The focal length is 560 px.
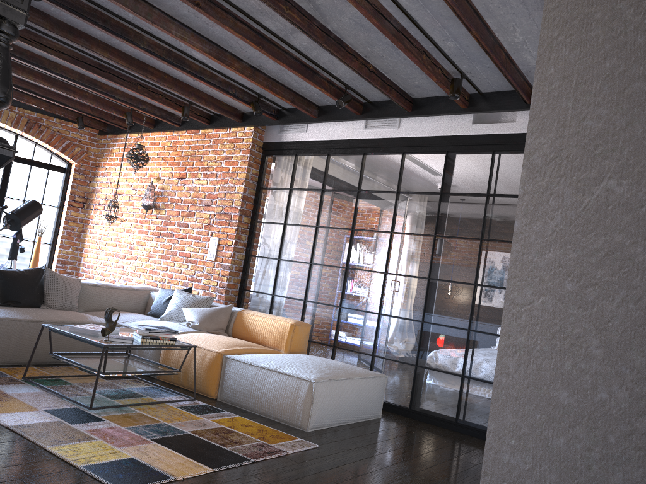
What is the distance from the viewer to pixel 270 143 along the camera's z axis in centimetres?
613

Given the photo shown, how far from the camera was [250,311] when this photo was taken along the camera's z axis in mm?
5317

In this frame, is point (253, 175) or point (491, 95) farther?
point (253, 175)

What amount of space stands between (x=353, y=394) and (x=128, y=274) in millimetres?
3926

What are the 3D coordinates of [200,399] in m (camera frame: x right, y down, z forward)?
(-0.91, 1.15, 4.18)

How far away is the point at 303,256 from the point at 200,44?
2272mm

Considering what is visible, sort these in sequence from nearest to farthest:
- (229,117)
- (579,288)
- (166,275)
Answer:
(579,288)
(229,117)
(166,275)

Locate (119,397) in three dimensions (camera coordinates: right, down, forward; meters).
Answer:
(-1.39, 1.04, 3.83)

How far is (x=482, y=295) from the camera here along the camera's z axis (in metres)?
4.53

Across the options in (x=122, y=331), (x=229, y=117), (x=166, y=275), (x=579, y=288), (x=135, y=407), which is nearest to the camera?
(x=579, y=288)

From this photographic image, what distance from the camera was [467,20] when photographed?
321cm

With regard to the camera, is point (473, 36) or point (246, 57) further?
point (246, 57)

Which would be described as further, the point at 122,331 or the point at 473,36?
the point at 122,331

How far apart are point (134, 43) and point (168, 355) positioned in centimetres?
250

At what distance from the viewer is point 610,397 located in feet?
1.84

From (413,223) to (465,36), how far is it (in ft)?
5.83

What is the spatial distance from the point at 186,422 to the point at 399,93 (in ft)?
10.0

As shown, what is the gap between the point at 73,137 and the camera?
7595 millimetres

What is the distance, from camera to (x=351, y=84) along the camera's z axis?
4.80 meters

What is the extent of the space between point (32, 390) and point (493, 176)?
12.4ft

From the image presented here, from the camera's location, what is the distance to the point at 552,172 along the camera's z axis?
629mm

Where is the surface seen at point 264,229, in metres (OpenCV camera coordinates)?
(-0.63, -0.17, 6.02)

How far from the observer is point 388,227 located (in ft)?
16.8
